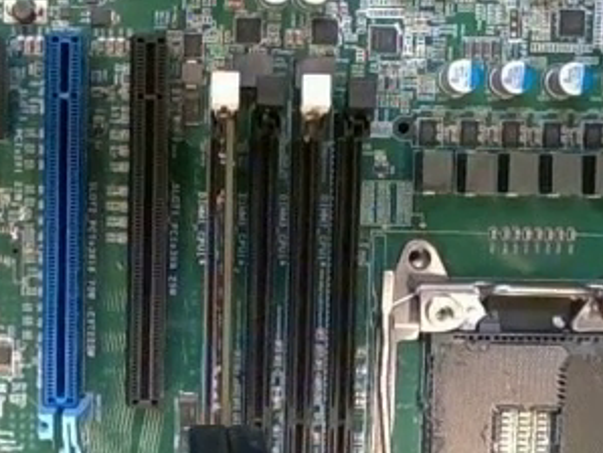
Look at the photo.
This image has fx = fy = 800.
Query: Find the distance between the point at <427, 152> and the camera. Report lengths in m. Just the number.
Result: 0.200
Query: How far does the camera sit from the empty CPU socket near <527, 431>? Report lengths in m. Just the number.
Result: 0.212
Query: If I drew a straight line from the point at <314, 257> to the empty CPU socket near <527, 431>, how long would it be? Report lengths in m. Just the number.
Result: 0.069
Query: depth from camera for the point at <67, 257>
Report lengths in m. Just the number.
Result: 0.189
